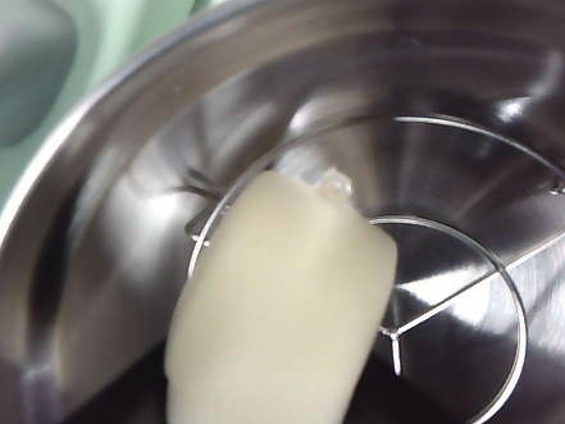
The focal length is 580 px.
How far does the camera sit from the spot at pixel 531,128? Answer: Roughly 15.1 centimetres
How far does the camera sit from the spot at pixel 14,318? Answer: Roughly 11.0 centimetres
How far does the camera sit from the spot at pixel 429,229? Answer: Roughly 17.0 centimetres
